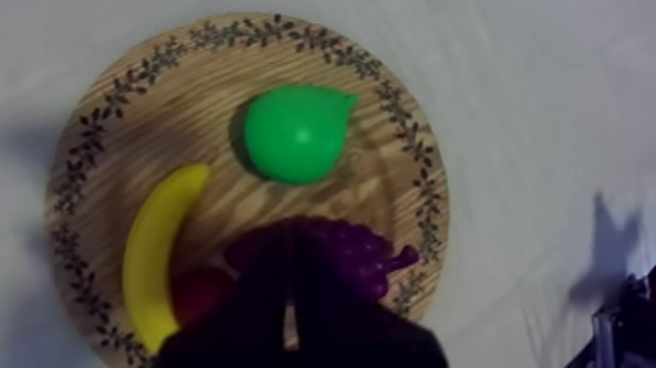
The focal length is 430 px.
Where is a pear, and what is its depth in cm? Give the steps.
Position in the image: (298, 113)
Edge pixels: (247, 117), (343, 146)
Apparent size = sqrt((343 - 247)^2 + (146 - 117)^2) = 100 px
Physical size: about 7.0 cm
Depth = focal length * physical size / apparent size = 430 * 7.0 / 100 = 30.1 cm
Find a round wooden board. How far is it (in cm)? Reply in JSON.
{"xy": [154, 123], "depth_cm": 31.5}
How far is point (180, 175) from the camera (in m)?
0.300
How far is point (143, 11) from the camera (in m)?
0.325
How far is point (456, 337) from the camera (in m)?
0.361
